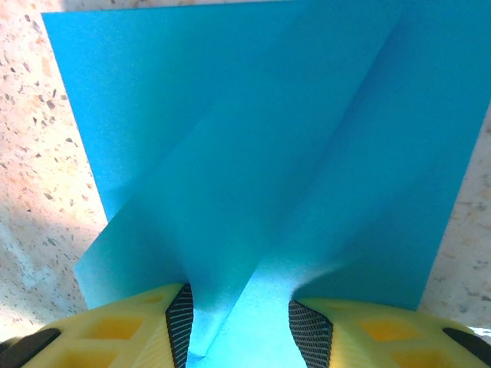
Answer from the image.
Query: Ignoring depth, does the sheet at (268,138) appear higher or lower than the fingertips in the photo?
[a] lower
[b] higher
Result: b
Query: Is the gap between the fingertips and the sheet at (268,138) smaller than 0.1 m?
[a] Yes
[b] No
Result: a
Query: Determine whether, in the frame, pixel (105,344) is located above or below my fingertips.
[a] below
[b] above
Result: a
